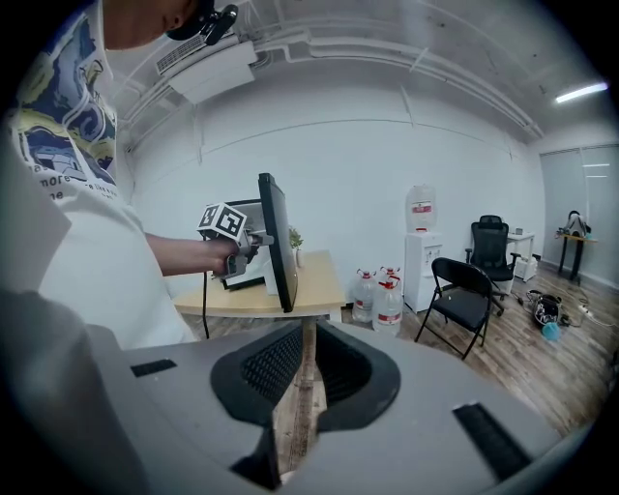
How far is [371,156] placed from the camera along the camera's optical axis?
1320mm

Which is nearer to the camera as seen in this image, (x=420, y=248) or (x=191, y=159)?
(x=420, y=248)

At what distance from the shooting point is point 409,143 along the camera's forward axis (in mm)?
1256

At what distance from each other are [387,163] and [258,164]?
1.373m

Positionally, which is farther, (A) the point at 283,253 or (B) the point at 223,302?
(B) the point at 223,302

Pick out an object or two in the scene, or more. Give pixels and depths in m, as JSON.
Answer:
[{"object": "computer monitor", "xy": [278, 241], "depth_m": 0.442}, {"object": "white dispenser", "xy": [422, 256], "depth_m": 1.205}]

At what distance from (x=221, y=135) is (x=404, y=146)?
2130 mm

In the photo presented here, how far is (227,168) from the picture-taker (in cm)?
141.6

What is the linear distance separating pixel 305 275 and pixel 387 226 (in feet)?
3.574

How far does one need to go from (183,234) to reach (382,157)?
8.421 ft

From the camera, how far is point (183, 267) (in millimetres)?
240

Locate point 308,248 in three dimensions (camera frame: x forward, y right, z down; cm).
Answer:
(151.9, -2.6, -0.2)

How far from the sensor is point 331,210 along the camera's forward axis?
144.2 cm

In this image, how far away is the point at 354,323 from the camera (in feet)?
4.527

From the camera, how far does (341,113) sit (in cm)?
124.9

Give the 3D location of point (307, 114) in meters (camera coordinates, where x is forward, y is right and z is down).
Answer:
(1.274, -0.039, -1.479)

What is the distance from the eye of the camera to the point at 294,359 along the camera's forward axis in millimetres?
89

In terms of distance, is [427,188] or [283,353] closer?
[283,353]
